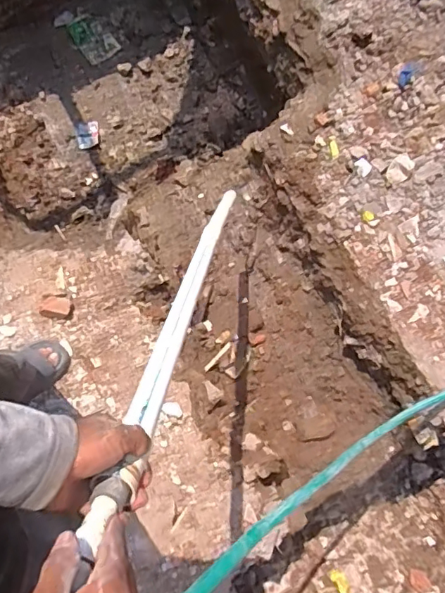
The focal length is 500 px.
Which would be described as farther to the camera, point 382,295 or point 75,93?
point 75,93

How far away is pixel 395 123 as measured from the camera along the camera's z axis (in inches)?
51.93

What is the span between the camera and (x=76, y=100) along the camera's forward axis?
5.925ft

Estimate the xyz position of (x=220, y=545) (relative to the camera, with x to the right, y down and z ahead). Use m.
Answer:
(-0.005, 0.567, 1.195)

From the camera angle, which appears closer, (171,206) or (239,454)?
(239,454)

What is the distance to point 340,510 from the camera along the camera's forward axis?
182.1 centimetres

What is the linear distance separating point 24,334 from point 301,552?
1.222m

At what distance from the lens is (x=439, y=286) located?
1301 millimetres

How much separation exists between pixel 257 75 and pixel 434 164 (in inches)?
30.41

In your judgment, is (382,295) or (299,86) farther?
(299,86)

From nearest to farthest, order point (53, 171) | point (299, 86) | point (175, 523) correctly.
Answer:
point (175, 523)
point (299, 86)
point (53, 171)

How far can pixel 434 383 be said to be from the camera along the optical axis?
1282 millimetres

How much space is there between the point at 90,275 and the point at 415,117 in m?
0.934

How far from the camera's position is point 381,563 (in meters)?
1.812

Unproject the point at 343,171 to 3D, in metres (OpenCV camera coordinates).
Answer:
(0.317, -0.330, 1.312)

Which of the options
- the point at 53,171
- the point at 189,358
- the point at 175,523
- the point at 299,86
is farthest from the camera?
the point at 53,171

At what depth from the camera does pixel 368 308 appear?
4.318 feet

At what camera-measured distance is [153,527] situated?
3.801 feet

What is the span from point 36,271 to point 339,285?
77.3 cm

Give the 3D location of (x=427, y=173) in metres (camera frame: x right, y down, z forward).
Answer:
(0.530, -0.321, 1.305)

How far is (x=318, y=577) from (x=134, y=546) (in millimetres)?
941

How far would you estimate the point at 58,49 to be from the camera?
1.783 m

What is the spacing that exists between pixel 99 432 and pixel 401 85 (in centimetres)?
126.1
